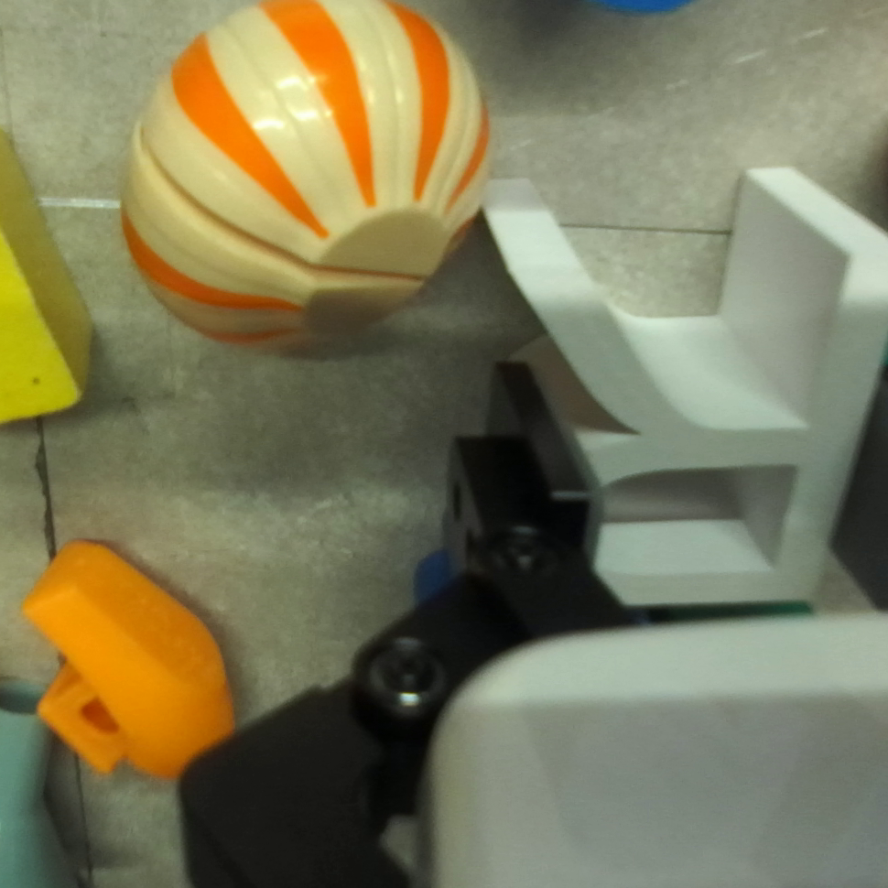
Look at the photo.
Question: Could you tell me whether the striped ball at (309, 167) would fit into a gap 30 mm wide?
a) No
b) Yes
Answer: a) No

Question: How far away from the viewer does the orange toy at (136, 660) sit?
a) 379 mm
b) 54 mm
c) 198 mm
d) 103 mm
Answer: c) 198 mm

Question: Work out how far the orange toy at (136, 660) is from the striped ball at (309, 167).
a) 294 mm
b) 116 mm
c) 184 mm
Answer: b) 116 mm

